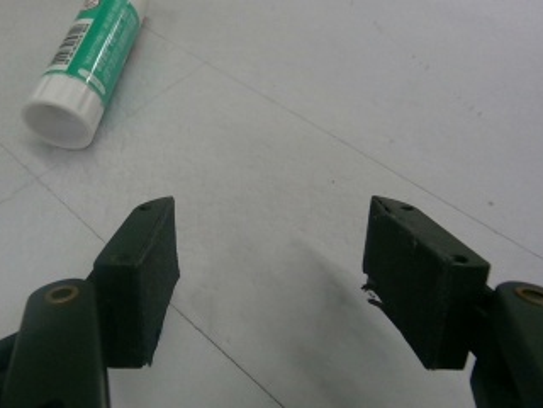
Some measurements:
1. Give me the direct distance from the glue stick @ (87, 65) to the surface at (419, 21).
177 mm.
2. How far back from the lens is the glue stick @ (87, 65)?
131 mm.
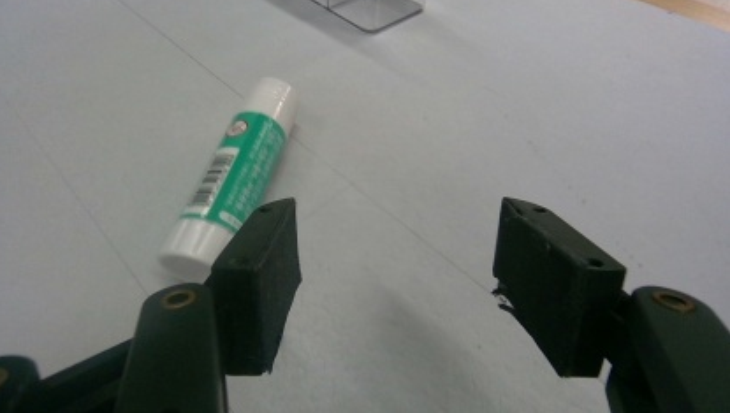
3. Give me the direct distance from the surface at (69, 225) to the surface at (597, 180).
239 mm.
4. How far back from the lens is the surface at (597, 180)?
187 mm.
